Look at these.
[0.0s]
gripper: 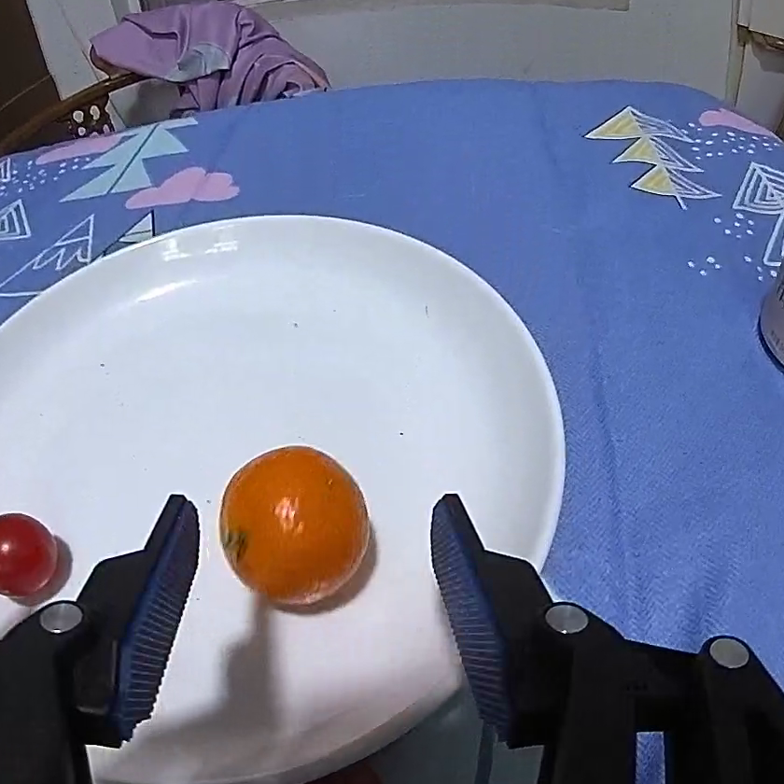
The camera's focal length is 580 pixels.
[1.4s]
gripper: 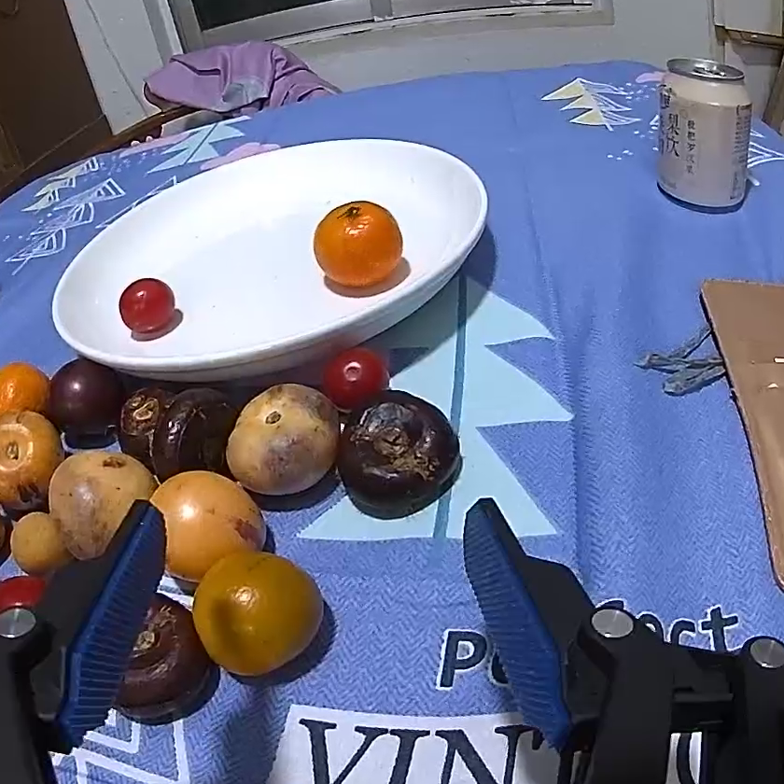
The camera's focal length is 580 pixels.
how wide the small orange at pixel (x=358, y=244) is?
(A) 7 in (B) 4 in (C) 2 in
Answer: (C)
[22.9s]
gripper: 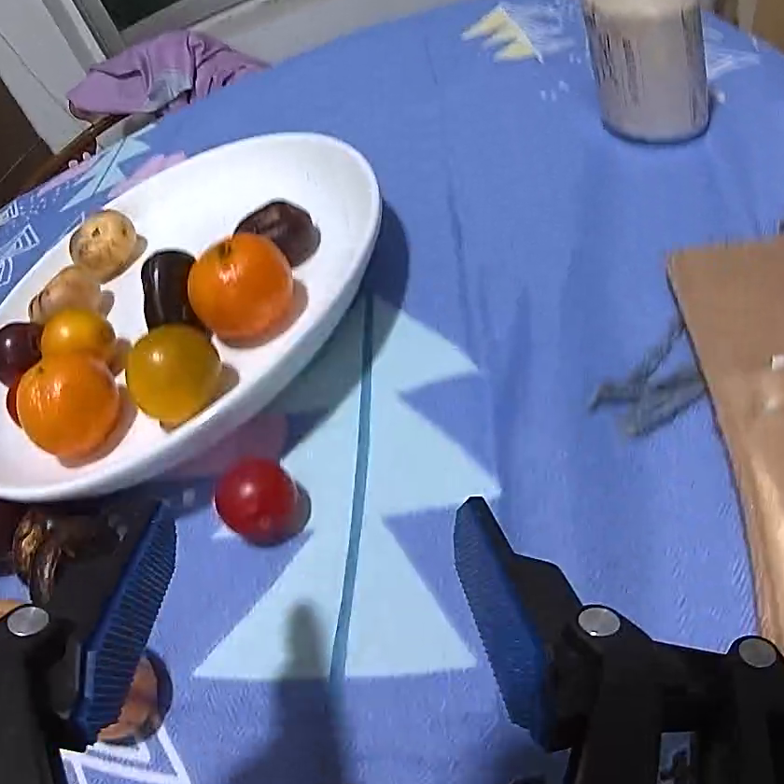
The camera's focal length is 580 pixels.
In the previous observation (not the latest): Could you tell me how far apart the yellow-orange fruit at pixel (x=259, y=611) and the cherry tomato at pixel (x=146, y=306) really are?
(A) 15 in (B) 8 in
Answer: (B)
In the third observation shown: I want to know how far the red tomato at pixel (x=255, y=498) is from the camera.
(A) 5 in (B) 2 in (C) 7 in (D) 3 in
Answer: (C)
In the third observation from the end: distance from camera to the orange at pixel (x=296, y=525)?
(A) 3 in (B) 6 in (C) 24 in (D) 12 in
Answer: (B)
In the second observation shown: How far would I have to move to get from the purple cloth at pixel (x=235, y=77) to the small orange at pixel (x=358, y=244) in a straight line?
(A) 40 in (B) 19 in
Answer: (A)
